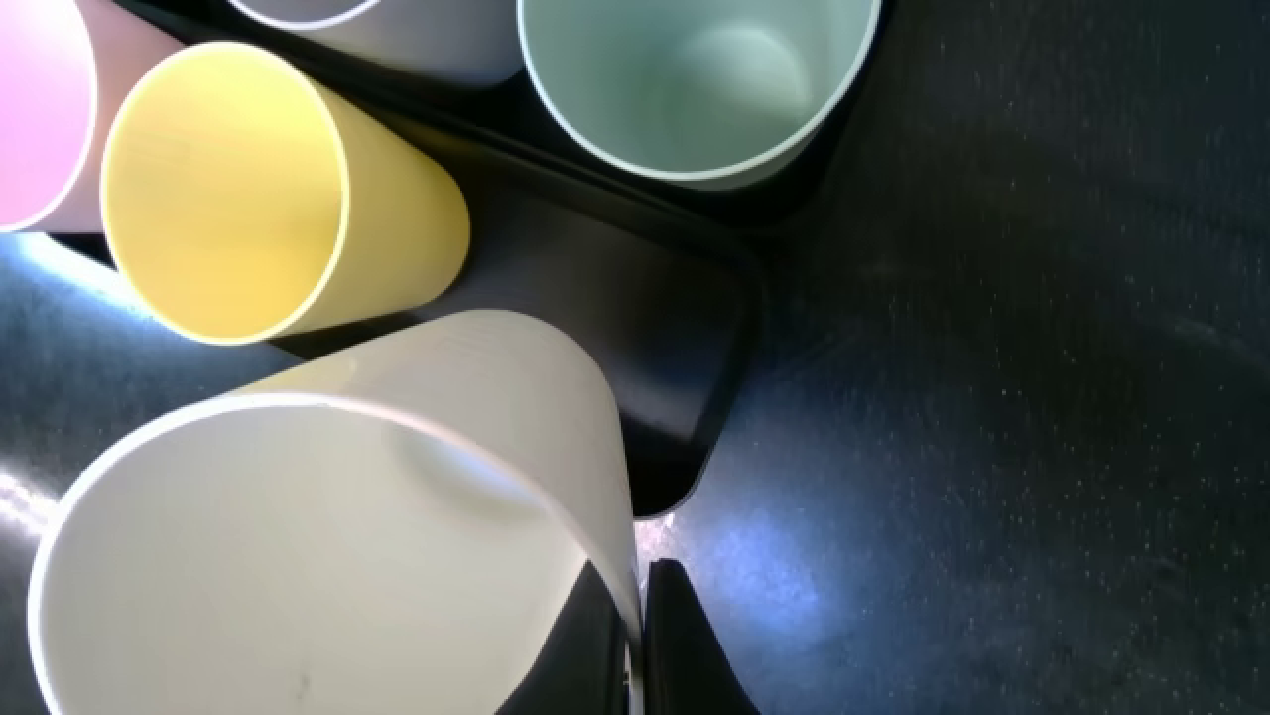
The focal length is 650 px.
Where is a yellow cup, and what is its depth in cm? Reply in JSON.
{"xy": [288, 229], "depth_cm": 20.9}
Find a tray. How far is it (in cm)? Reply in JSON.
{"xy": [628, 271], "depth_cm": 23.0}
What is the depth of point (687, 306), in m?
0.228
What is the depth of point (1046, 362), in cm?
20.6
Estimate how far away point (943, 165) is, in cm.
20.5
